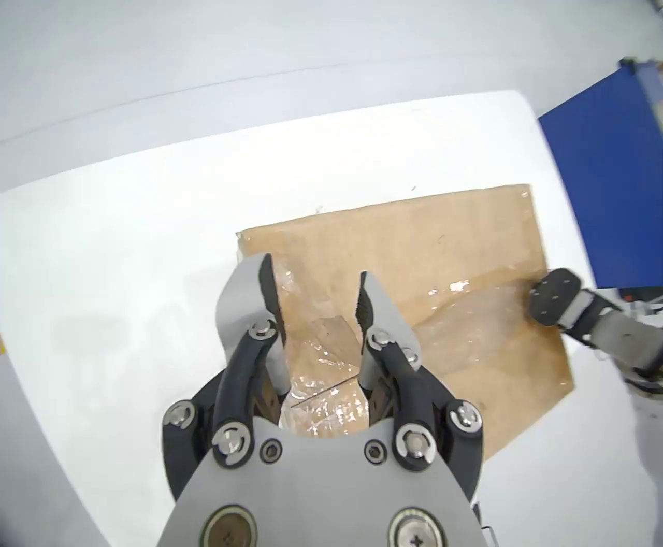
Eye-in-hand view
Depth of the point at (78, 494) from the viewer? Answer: About 23.1 cm.
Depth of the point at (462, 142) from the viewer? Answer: It's about 46.0 cm away.
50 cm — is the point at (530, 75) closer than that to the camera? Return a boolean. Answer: false
